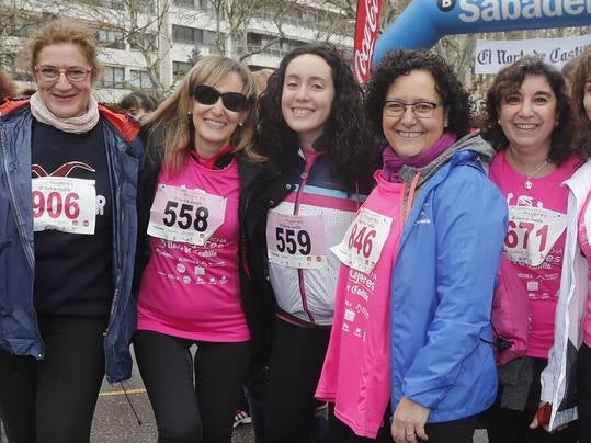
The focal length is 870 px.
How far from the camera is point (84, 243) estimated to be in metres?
3.15

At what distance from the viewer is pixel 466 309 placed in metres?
2.52

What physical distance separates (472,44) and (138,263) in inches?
977

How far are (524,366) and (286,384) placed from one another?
91 centimetres

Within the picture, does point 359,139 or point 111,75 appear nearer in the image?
point 359,139

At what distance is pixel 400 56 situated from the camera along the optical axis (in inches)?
113

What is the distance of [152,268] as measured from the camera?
3314mm

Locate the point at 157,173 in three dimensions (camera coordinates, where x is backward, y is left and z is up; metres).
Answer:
(-3.32, 0.51, 0.17)

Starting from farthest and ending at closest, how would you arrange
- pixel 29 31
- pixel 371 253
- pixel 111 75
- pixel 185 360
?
1. pixel 111 75
2. pixel 29 31
3. pixel 185 360
4. pixel 371 253

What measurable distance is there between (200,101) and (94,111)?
0.38m

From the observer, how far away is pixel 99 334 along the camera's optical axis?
316 cm

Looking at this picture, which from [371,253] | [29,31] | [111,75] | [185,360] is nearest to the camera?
[371,253]

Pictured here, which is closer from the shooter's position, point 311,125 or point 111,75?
point 311,125

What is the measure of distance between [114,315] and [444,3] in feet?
18.2

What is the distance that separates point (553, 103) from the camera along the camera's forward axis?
2831 millimetres

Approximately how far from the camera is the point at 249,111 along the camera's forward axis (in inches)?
132

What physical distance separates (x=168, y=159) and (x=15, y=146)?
20.6 inches

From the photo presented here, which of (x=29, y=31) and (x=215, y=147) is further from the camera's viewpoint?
(x=29, y=31)

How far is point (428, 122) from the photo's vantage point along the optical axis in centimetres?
279

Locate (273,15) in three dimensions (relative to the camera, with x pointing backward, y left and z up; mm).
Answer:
(-40362, 897, 9135)

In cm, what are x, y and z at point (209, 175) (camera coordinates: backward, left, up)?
(-329, 31, 16)

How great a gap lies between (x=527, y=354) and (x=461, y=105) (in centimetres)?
86

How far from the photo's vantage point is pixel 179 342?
330cm
